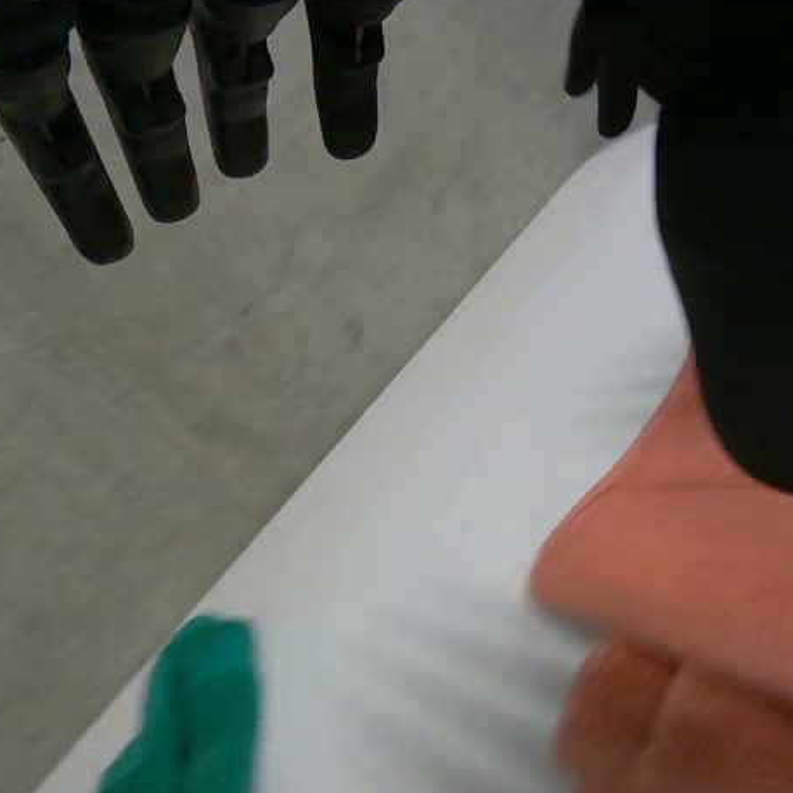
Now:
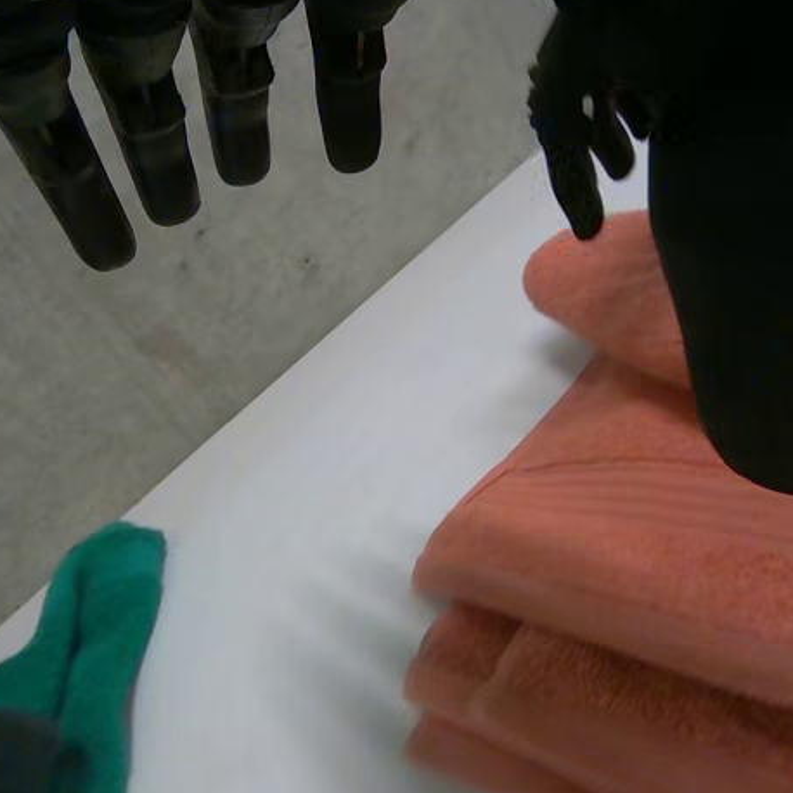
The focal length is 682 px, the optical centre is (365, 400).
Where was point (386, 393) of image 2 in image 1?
[463, 452]
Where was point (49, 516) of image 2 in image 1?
[124, 614]
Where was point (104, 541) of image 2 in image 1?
[193, 637]
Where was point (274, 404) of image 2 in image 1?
[338, 473]
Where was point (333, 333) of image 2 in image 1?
[385, 393]
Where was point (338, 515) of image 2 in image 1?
[442, 588]
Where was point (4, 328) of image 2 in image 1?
[64, 428]
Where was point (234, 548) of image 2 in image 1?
[331, 632]
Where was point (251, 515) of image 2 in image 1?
[343, 594]
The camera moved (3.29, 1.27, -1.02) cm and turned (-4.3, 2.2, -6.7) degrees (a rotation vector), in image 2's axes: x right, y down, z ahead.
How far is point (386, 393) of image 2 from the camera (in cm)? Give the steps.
Same point in image 1: (463, 452)
Lens distortion: small
Corrected for the turn = (463, 452) rotated by (4.3, -2.2, 6.7) degrees = (432, 410)
Shift in x = 432 - 386 = 46 px
Pixels from centre = 432 - 365 = 67 px
Depth = (focal length × move right - pixels from centre × move ahead) / shift = (682 × 3.29 - 67 × (-1.02)) / 46 = (2243.78 - (-68.34)) / 46 = 2312.12 / 46 = 50.3 cm
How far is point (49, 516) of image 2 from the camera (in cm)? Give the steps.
Same point in image 1: (124, 614)
Lens distortion: small
Corrected for the turn = (124, 614) rotated by (4.3, -2.2, 6.7) degrees = (79, 531)
Shift in x = 79 - 49 = 30 px
Pixels from centre = 79 - 365 = -286 px
Depth = (focal length × move right - pixels from centre × move ahead) / shift = (682 × 3.29 - (-286) × (-1.02)) / 30 = (2243.78 - 291.72) / 30 = 1952.06 / 30 = 65.1 cm
